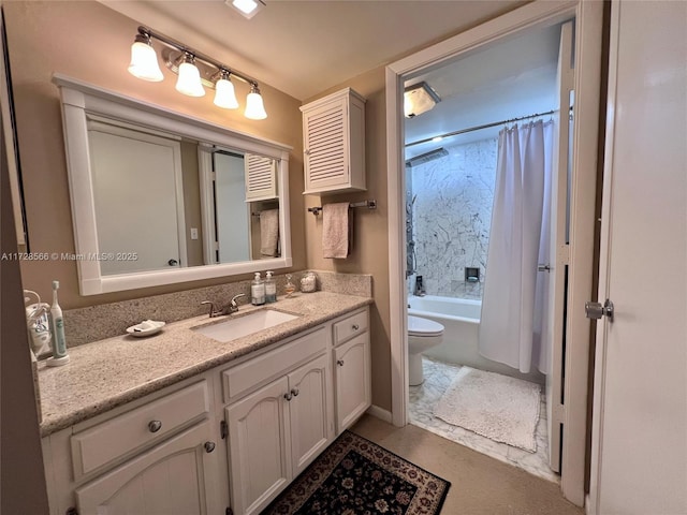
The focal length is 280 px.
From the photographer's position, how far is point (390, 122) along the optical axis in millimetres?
1605

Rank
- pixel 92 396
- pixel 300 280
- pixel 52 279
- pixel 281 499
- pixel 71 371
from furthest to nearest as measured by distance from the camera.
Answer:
pixel 300 280, pixel 281 499, pixel 52 279, pixel 71 371, pixel 92 396

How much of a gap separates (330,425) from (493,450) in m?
0.92

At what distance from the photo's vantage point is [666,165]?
0.58 m

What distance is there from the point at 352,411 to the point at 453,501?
0.62 metres

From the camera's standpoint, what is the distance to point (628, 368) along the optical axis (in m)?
0.73

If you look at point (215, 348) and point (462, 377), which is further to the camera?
point (462, 377)

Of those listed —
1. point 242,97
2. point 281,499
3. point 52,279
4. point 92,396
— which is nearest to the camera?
point 92,396

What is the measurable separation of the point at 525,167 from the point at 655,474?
2121 mm

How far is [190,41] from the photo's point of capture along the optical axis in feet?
4.54

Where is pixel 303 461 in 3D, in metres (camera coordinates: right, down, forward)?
(-0.19, 0.97, 1.32)

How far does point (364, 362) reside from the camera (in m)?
1.74

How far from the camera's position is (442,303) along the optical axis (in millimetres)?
3162

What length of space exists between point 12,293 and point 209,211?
50.9 inches

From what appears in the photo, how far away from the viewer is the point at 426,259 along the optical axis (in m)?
3.34

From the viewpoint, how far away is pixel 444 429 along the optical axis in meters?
1.71

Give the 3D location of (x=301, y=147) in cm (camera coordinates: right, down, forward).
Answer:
(-30, -79, 199)

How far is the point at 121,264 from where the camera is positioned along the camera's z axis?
1200 millimetres

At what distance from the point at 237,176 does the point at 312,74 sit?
0.78 meters

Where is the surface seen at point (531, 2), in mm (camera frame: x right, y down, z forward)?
(812, -1098, 1194)

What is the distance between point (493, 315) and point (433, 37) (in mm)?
1992

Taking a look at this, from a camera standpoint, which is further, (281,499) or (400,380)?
(400,380)

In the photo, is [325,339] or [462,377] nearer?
[325,339]
